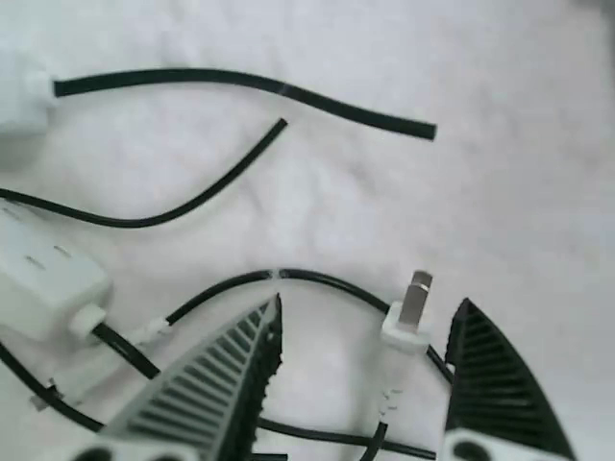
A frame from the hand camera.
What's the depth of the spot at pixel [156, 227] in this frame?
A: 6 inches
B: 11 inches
A
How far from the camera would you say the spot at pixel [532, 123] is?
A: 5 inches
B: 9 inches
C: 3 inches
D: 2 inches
A
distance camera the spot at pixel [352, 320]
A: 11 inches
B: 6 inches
B
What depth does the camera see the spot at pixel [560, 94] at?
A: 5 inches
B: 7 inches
A
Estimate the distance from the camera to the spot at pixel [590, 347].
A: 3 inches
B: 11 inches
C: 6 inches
C
